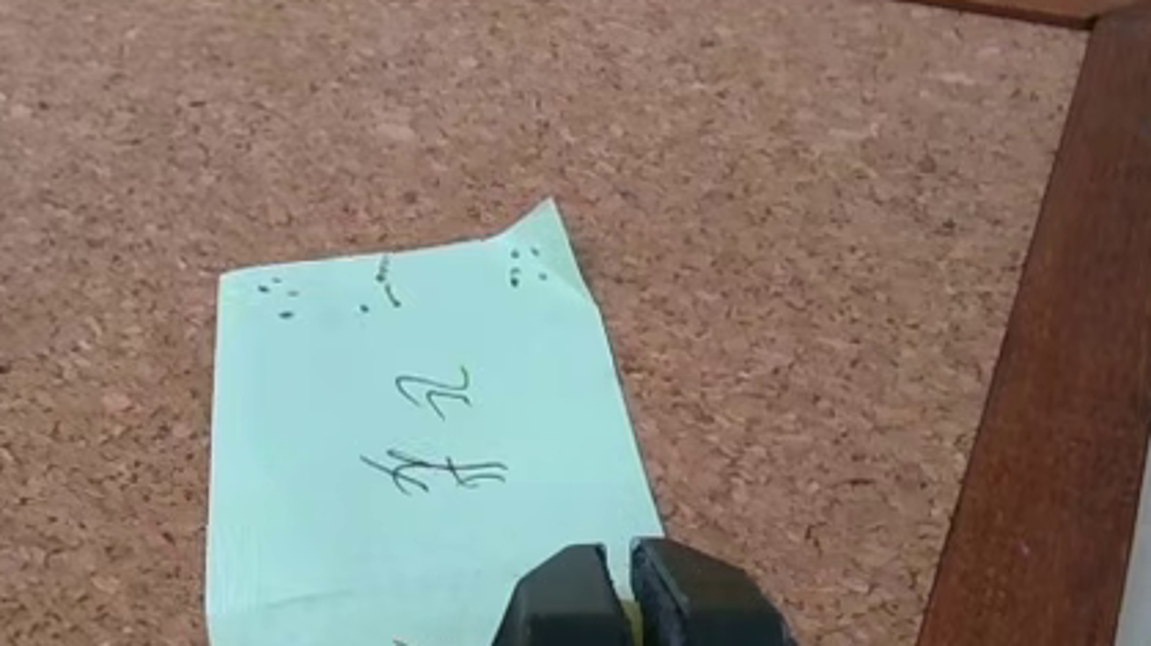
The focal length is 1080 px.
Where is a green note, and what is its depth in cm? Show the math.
Position in the image: (424, 432)
Opposite edges: (211, 539), (634, 444)
Size in pixels = √((634 − 211)² + (539 − 444)²) = 434 px
Real size ≈ 5.1 cm
Distance from the camera = focal length × real size ÷ size in pixels = 1080 × 5.1 ÷ 434 = 12.7 cm
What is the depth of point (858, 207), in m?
0.152
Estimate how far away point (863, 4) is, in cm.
18.4
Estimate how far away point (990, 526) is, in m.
0.117
